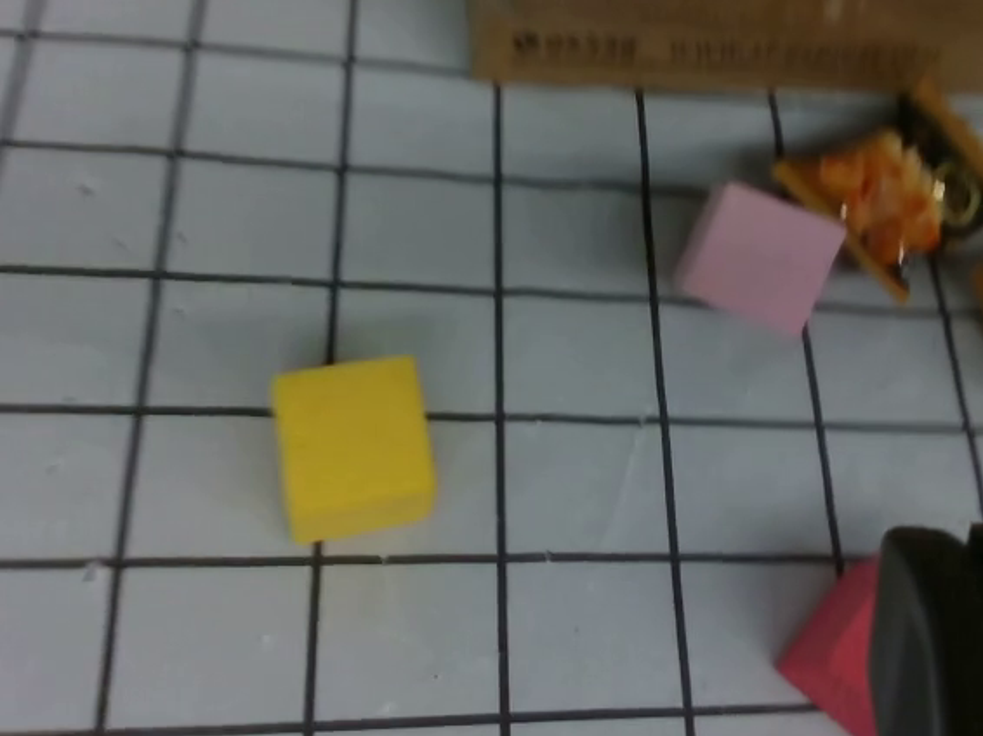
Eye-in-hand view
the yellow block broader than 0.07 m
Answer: no
